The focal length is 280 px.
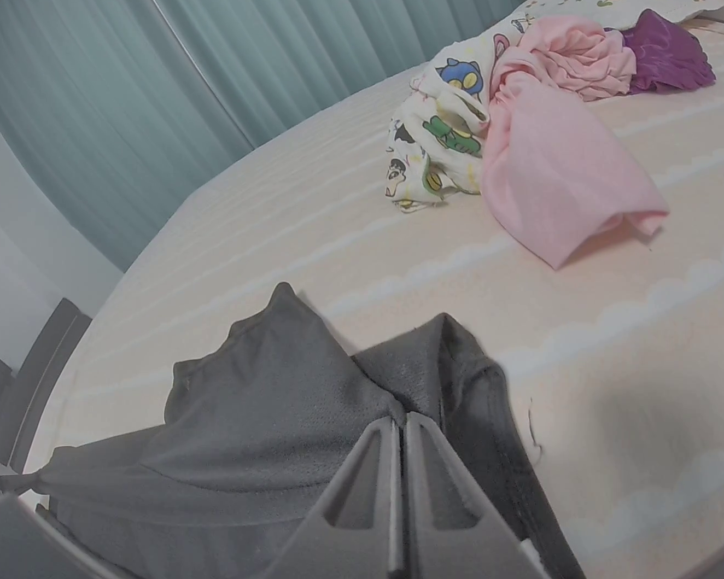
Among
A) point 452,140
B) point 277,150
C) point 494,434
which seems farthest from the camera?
point 277,150

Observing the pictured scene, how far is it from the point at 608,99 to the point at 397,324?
0.343m

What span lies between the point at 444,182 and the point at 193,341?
284 millimetres

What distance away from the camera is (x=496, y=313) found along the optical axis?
13.6 centimetres

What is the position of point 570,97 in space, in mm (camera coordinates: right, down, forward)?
(129, -121, 126)

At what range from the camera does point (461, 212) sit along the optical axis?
0.199 metres

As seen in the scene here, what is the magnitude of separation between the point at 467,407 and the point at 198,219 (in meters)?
0.783

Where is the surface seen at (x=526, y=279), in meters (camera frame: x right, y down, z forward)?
(0.089, -0.005, 0.139)

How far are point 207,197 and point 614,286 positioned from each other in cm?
104.6

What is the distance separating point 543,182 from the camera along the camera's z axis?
0.129 meters

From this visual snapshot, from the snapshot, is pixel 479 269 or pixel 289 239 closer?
pixel 479 269

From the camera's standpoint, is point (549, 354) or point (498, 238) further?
point (498, 238)

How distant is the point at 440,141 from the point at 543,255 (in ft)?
0.401

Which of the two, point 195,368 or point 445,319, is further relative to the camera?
point 195,368

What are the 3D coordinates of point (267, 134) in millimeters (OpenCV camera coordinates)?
(-524, -814, 1372)

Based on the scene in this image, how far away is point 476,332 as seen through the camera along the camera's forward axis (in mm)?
135

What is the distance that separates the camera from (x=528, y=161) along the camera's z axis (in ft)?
0.452

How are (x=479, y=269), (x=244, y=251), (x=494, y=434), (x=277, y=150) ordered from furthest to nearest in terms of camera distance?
(x=277, y=150) > (x=244, y=251) > (x=479, y=269) > (x=494, y=434)

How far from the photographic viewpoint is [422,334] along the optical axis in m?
0.128

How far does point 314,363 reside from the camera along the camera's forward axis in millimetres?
153

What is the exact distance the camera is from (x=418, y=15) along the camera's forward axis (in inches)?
37.71

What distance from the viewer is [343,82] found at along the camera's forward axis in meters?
1.186

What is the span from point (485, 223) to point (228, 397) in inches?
8.22
